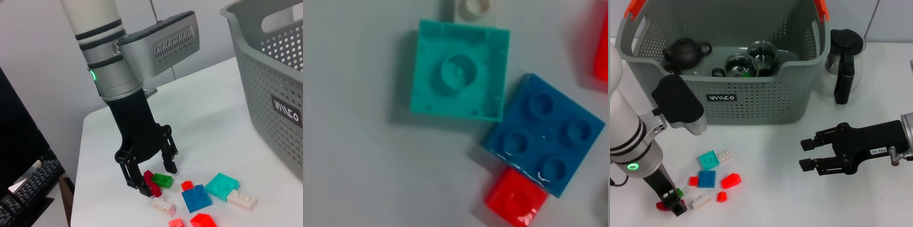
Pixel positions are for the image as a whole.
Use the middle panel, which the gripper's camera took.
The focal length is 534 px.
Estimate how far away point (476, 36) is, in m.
0.188
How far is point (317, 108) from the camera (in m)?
0.190
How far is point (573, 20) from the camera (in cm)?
19.9
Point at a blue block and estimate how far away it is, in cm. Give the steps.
Pixel: (543, 133)
Endpoints: (504, 108), (582, 160)
Apparent size = √((582 − 504)² + (160 − 108)²) = 94 px
Physical size ≈ 3.2 cm
Distance from the camera = focal length × physical size / apparent size = 534 × 3.2 / 94 = 18.2 cm
